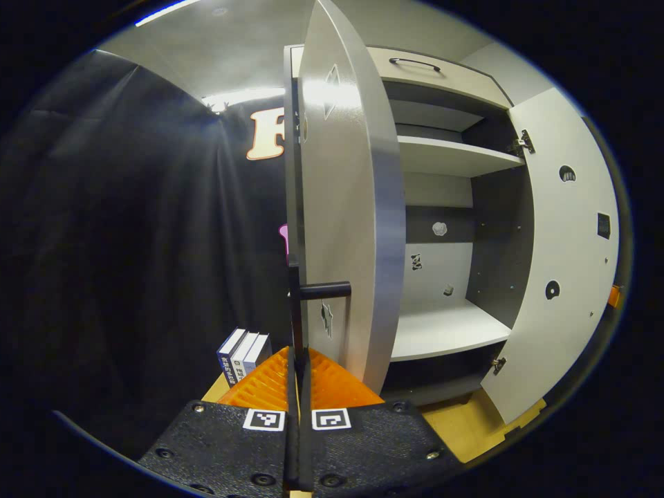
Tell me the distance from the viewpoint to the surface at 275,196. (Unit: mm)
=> 913
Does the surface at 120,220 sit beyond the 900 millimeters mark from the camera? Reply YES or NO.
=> NO
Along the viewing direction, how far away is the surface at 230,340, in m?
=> 0.522
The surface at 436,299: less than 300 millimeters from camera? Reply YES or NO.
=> NO
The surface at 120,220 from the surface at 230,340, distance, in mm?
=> 516
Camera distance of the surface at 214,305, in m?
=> 0.820
